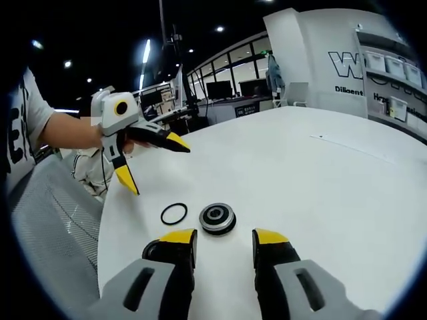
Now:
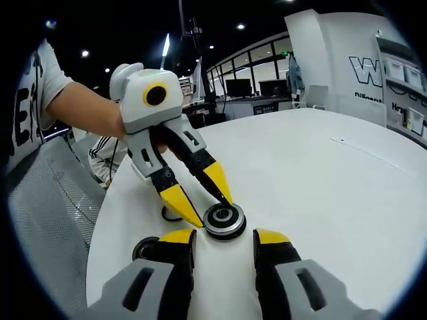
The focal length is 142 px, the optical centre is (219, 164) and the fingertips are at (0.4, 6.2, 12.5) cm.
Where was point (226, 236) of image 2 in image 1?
[219, 232]
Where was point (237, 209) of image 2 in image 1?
[227, 208]
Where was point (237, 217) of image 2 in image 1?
[227, 214]
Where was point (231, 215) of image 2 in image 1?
[222, 213]
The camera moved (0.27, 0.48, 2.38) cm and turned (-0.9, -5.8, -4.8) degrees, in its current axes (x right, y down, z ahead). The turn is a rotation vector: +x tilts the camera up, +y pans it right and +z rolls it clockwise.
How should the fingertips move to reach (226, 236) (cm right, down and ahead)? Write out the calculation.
Same point in image 1: (219, 232)
Lens distortion: small
Without the rotation = (219, 232) rotated by (0.9, 5.8, 4.8) degrees = (228, 230)
Parallax in y = 230 - 236 = -6 px, too small to triangulate
Depth by eye ~ 12.3 cm
Right of the camera ~ 0.6 cm
Down from the camera ~ 6.9 cm
Offset = (right, down, depth) - fingertips = (0.6, 6.9, 12.3) - (0.4, 6.2, 12.5) = (0.2, 0.7, -0.2) cm
If I closed now, would that point be between the fingertips? yes
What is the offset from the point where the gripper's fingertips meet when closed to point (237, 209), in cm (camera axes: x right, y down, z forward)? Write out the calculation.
Same point in image 1: (227, 208)
Lens distortion: small
Without the rotation = (227, 208) rotated by (0.9, 5.8, 4.8) degrees = (238, 207)
Parallax in y = 207 - 209 = -2 px, too small to triangulate
Depth by eye ~ 13.9 cm
Right of the camera ~ 1.8 cm
Down from the camera ~ 4.6 cm
Offset = (right, down, depth) - fingertips = (1.8, 4.6, 13.9) - (0.4, 6.2, 12.5) = (1.4, -1.6, 1.4) cm
If I closed now, would that point be between the fingertips? maybe
